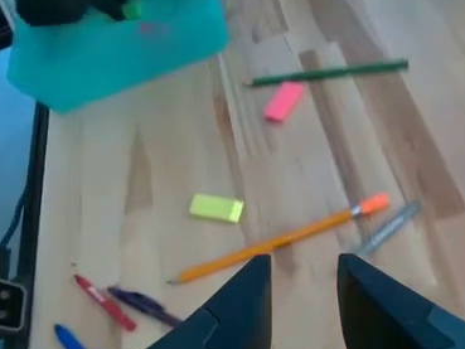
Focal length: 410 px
Query: Give the up/down error between the gripper's forward axis and the teal bin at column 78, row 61, measured in the wrist camera view.
Result: up: 4.4 cm
Query: How much farther forward along the gripper's pointing direction is the grey crayon than the fingertips?
Result: 21.4 cm
Query: The teal bin — how far ahead of the fingertips along the approach axis?
Result: 38.6 cm
Query: How far are the tips of the gripper jaws from the orange pencil?
Result: 24.7 cm
Query: How far left/right must the TCP travel to sit in line with the grey crayon?
Result: right: 10.4 cm
